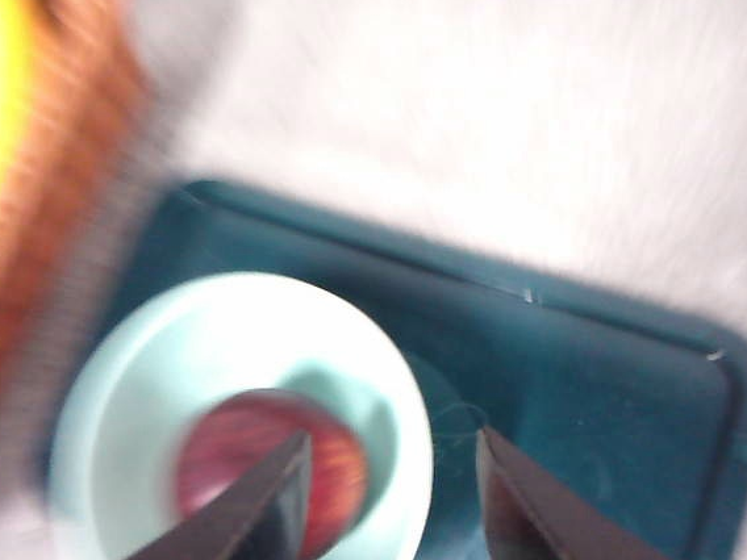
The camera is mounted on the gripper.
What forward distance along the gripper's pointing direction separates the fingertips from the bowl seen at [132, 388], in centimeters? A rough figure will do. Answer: 8
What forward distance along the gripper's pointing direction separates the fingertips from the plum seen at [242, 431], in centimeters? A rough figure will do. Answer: 6
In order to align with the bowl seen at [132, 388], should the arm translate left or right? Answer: left
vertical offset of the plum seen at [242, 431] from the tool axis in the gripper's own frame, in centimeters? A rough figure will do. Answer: down by 3
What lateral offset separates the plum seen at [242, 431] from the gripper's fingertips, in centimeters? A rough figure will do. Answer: left by 5
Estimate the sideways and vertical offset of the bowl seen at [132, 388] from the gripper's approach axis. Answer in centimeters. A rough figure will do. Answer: left by 9, then down by 3
